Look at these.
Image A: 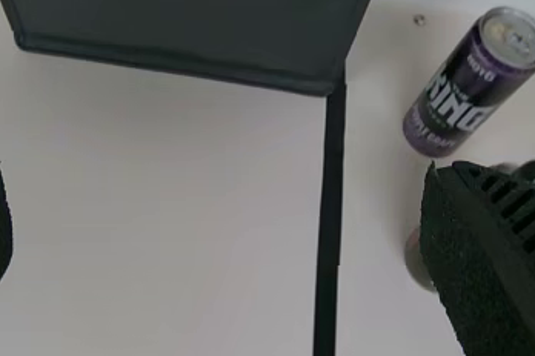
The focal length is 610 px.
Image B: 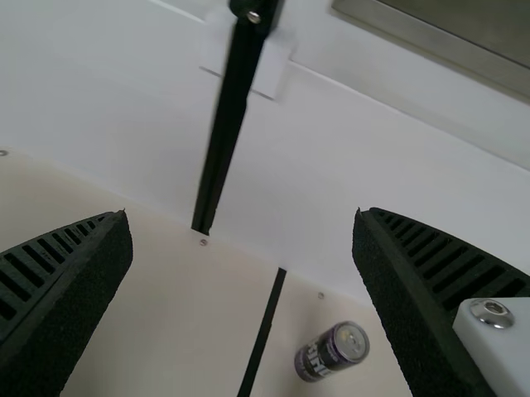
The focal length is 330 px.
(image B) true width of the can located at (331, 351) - 52 millimeters.
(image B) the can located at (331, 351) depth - 446 millimeters.
